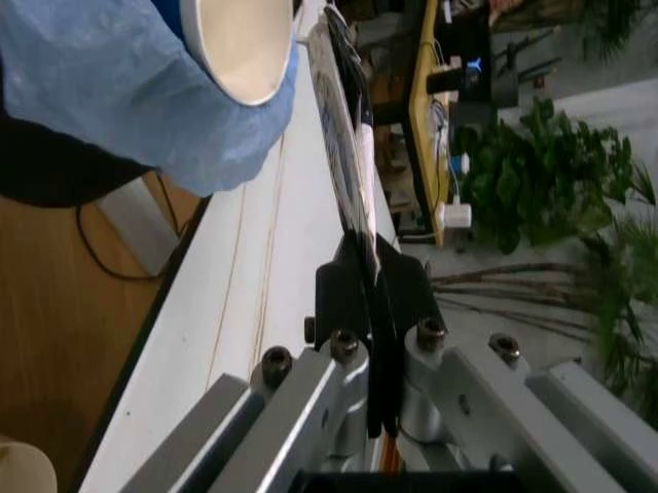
Prompt: Tell me the distance between the surface at (366, 308) and the surface at (549, 237).
Response: Approximately 280.1 cm.

Prompt: Tell me the distance between the surface at (235, 194) and the surface at (260, 225).
Response: Approximately 6.1 cm.

Prompt: Is the surface at (366, 308) less than 8 cm out from the lens?
Response: No.

Prompt: Give the 3D distance separating the surface at (542, 445) and the surface at (534, 63).
Response: Approximately 383.6 cm.

Prompt: Checking: how far is the surface at (534, 63) from my camera right now?
Response: Approximately 309.4 cm.

Prompt: Give me the range from the camera to the surface at (260, 225).
Response: Approximately 51.3 cm.

